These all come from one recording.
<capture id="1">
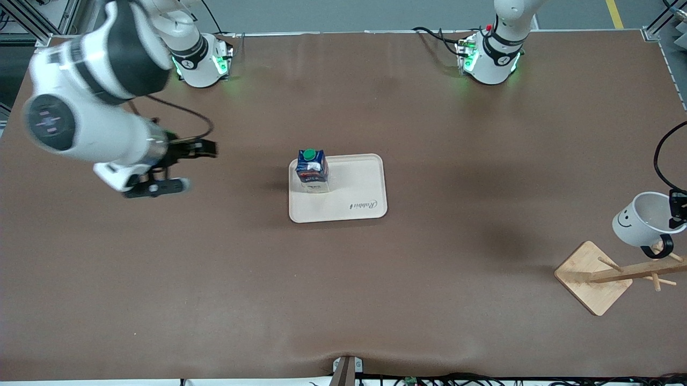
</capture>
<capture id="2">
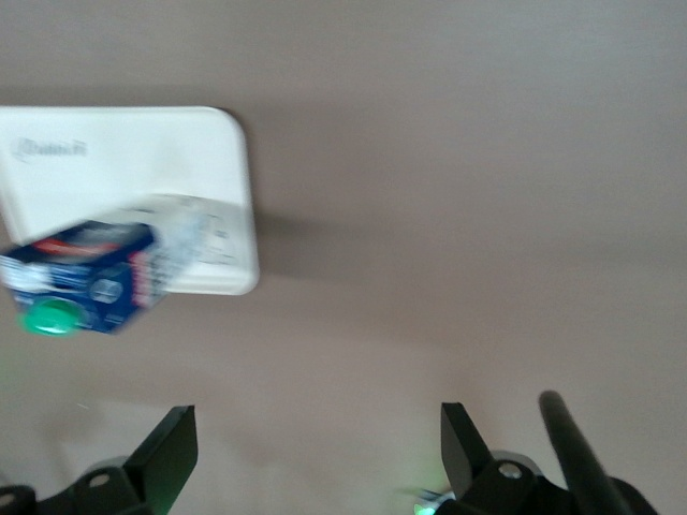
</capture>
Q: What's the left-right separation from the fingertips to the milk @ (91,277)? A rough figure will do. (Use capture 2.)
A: 17 centimetres to the left
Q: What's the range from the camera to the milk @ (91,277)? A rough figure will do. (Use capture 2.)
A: 29 centimetres
